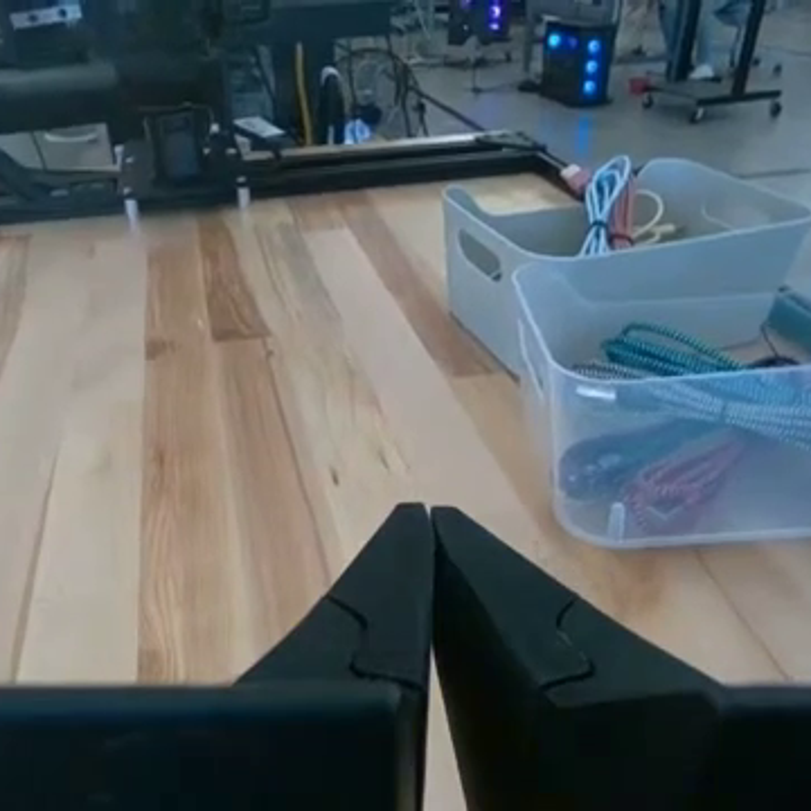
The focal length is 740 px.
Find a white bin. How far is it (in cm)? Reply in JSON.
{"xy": [726, 206], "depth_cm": 49.2}
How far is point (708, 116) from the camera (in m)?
4.028
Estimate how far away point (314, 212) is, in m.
0.687
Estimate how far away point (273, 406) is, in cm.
41.7
